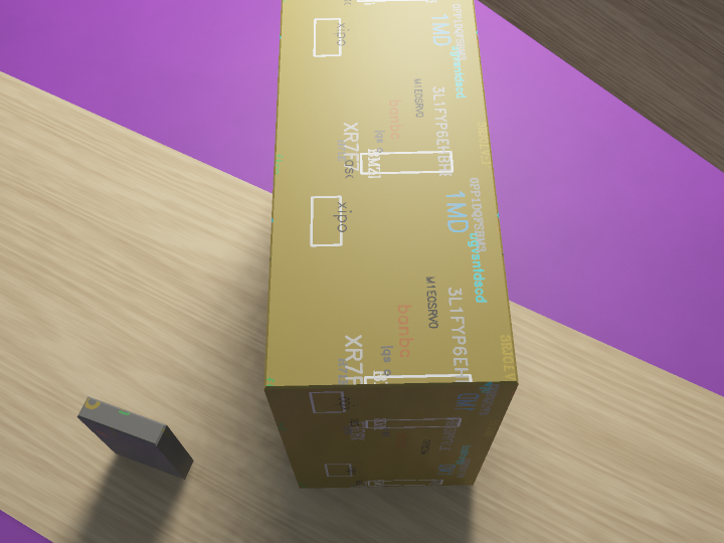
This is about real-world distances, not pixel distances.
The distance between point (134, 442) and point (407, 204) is 6 in.
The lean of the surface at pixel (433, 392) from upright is 0°.
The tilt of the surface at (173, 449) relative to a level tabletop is 90°.
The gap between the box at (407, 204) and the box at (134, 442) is 2 in.
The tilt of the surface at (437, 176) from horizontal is 0°.
